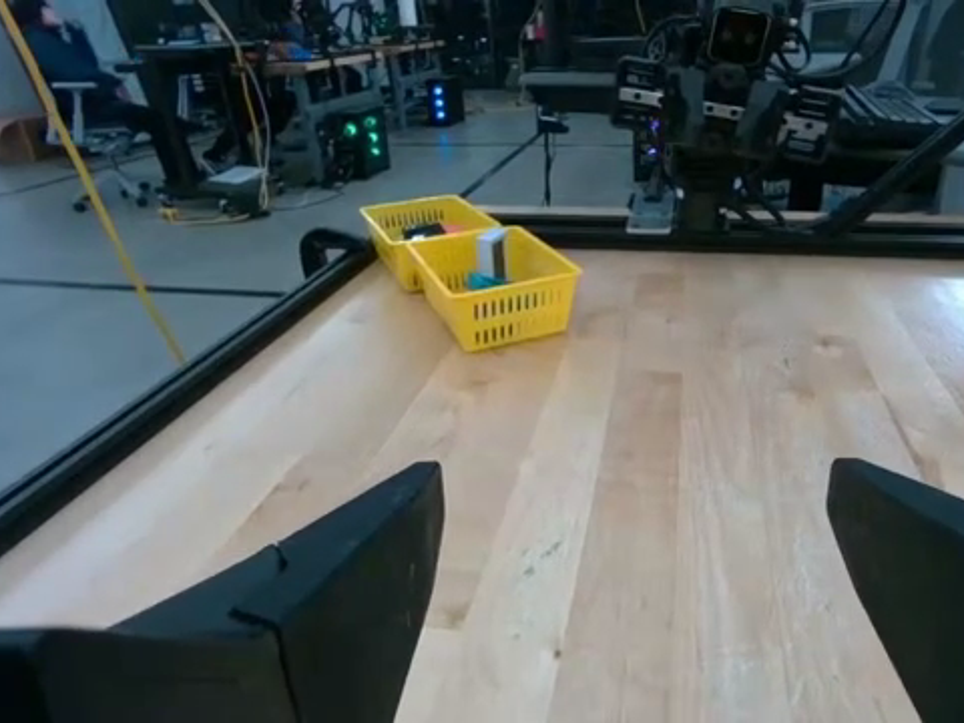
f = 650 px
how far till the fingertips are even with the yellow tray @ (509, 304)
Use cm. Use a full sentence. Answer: In the pointing direction, the distance still to close between the jaws and the yellow tray @ (509, 304) is 40.3cm.
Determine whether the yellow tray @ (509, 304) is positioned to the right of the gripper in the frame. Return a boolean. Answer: false
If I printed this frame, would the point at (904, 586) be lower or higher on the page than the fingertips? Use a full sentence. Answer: In the frame, the point at (904, 586) appears lower than the fingertips.
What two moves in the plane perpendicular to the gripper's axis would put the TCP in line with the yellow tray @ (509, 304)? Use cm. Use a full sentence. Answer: The in-plane displacement from the gripper axis to the yellow tray @ (509, 304) amounts to 6.3cm left and 7.2cm down.
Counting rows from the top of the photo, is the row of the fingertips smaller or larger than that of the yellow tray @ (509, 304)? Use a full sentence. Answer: The row number is larger for the fingertips.
